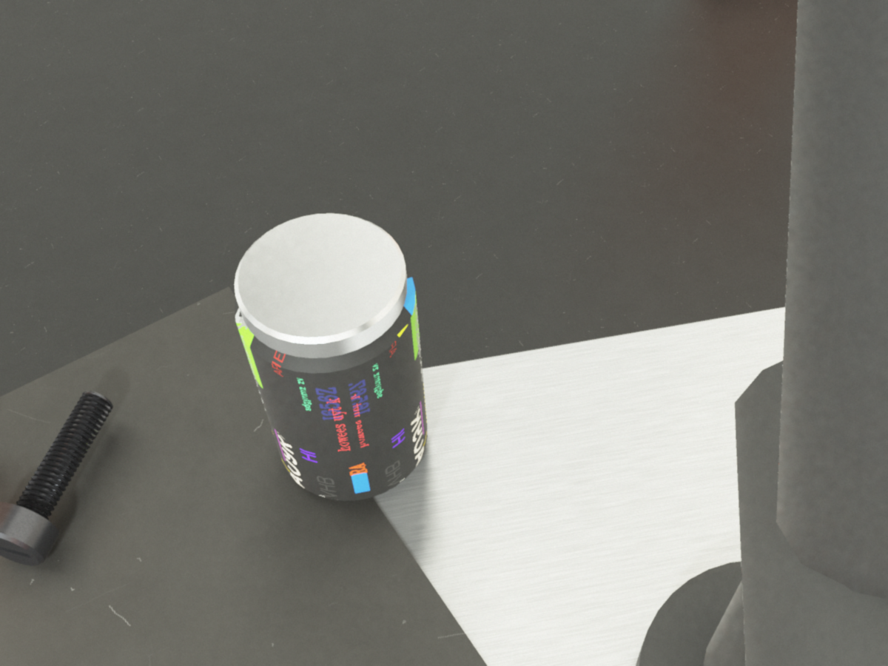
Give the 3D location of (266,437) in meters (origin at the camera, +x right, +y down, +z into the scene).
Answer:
(-0.106, 0.063, 0.583)

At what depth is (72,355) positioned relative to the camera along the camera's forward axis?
180.3cm

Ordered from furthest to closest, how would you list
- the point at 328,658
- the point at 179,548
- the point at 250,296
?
the point at 179,548 > the point at 328,658 > the point at 250,296

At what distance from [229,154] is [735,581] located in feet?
5.993

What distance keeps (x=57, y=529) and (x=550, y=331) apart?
133.9cm

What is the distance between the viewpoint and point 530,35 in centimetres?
234.7

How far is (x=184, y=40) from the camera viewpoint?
238.1 cm

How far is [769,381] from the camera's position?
34.6cm

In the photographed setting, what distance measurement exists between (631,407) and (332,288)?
0.735 ft

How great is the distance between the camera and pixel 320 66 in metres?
2.301

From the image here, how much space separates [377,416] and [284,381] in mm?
55

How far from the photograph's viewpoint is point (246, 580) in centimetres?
52.8

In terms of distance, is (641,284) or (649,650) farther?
(641,284)

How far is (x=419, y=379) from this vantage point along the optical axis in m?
0.514

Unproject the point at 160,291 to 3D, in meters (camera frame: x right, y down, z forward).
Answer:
(-0.551, -0.080, 1.891)

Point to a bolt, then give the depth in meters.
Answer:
(49, 484), 0.538 meters

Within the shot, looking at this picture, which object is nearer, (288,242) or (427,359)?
(288,242)

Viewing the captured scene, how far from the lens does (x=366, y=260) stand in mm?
464
